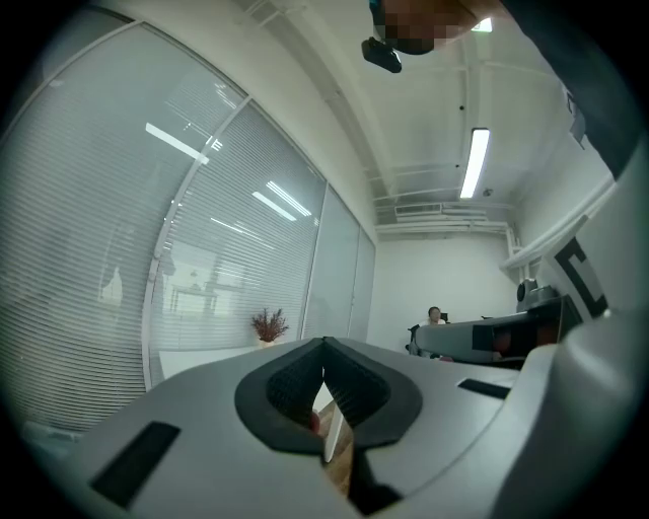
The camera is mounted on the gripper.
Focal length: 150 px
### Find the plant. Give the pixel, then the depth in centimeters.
269,326, 82 cm

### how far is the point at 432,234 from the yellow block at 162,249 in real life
Yellow block not found

